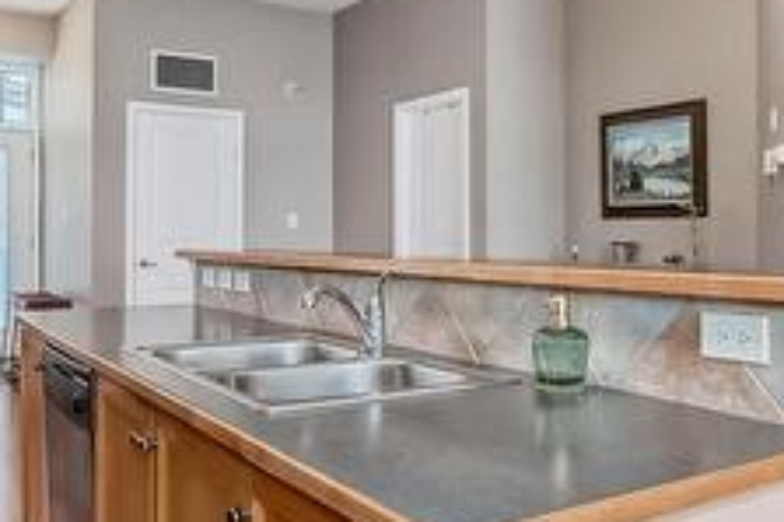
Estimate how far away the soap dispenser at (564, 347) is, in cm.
161.1
